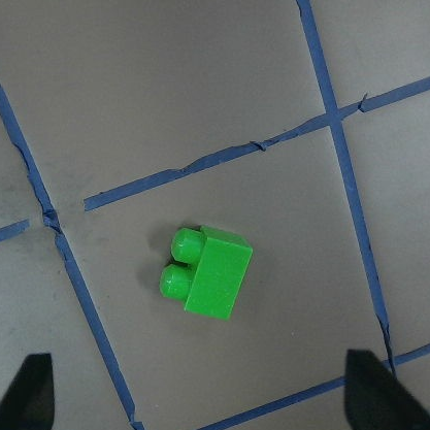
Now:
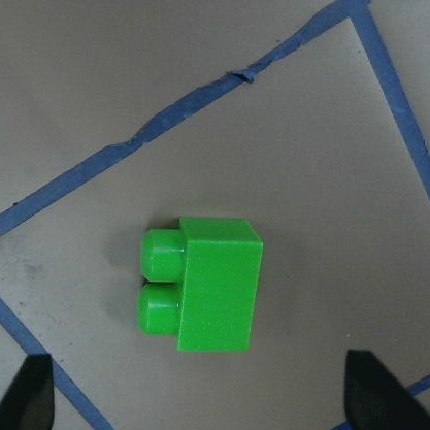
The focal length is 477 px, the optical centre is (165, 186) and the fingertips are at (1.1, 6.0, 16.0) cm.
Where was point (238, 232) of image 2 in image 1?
[238, 240]
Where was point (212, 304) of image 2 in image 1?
[213, 283]
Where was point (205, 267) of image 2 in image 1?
[214, 258]
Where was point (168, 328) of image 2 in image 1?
[182, 294]
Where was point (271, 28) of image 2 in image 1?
[282, 121]
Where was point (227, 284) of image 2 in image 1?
[225, 271]
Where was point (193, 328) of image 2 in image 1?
[197, 297]
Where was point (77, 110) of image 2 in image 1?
[156, 143]
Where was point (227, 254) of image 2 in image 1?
[229, 252]
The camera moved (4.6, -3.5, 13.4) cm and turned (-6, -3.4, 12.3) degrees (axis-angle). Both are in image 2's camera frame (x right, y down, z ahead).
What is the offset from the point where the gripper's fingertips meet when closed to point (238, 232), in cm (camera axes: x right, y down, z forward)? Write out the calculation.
In image 1: (238, 240)
Lens distortion: small
With the camera's turn undone = (238, 240) rotated by (6, 3.4, -12.3) degrees = (271, 171)
Shift in y = 171 − 232 = -61 px
Pixels from centre = 171 − 186 = -15 px
Depth = (focal length × move down − pixels from centre × move ahead) ÷ shift = (477 × (-3.5) − (-15) × 13.4) ÷ (-61) = (-1669.5 − (-201)) ÷ (-61) = -1468.5 ÷ (-61) = 24.1 cm
Right of the camera = (x − centre x) × depth ÷ focal length = (238 − 165) × 24.1 ÷ 477 = 3.7 cm
Down from the camera = (y − centre y) × depth ÷ focal length = (232 − 186) × 24.1 ÷ 477 = 2.3 cm
Offset = (right, down, depth) − fingertips = (3.7, 2.3, 24.1) − (1.1, 6.0, 16.0) = (2.6, -3.7, 8.1) cm
Would the fingertips close on that exact spot? no
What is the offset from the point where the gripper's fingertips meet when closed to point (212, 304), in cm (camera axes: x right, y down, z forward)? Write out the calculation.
In image 1: (213, 283)
Lens distortion: small
With the camera's turn undone = (213, 283) rotated by (6, 3.4, -12.3) degrees = (255, 218)
Shift in y = 218 − 304 = -86 px
Pixels from centre = 218 − 186 = 32 px
Depth = (focal length × move down − pixels from centre × move ahead) ÷ shift = (477 × (-3.5) − 32 × 13.4) ÷ (-86) = (-1669.5 − 428.8) ÷ (-86) = -2098.3 ÷ (-86) = 24.4 cm
Right of the camera = (x − centre x) × depth ÷ focal length = (212 − 165) × 24.4 ÷ 477 = 2.4 cm
Down from the camera = (y − centre y) × depth ÷ focal length = (304 − 186) × 24.4 ÷ 477 = 6.0 cm
Offset = (right, down, depth) − fingertips = (2.4, 6.0, 24.4) − (1.1, 6.0, 16.0) = (1.3, 0.0, 8.4) cm
Would the fingertips close on that exact spot? no
